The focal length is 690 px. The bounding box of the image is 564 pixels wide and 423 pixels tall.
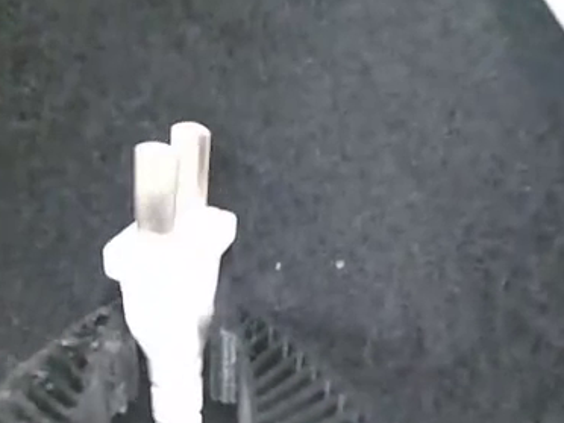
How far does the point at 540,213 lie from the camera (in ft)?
0.41

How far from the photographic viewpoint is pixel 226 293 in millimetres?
117

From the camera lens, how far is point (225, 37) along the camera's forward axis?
11.1 centimetres

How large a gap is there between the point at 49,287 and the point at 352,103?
59mm

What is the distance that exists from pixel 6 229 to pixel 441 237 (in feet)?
0.24

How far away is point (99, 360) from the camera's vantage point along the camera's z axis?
0.10m

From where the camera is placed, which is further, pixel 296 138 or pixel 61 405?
pixel 296 138

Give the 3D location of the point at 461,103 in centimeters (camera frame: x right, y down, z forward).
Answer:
(2.9, -1.8, 11.9)

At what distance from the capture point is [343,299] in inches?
4.80

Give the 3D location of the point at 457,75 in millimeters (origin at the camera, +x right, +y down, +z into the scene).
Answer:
(28, -22, 118)

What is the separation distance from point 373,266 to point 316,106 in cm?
2.9

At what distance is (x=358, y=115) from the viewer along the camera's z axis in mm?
117

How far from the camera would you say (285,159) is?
0.381ft

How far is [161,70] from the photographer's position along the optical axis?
0.11 metres

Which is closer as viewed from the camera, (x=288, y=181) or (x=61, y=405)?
(x=61, y=405)

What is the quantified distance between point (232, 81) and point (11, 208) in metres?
0.04

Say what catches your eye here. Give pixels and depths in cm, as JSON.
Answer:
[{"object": "white plug", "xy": [170, 266], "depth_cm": 10.7}]
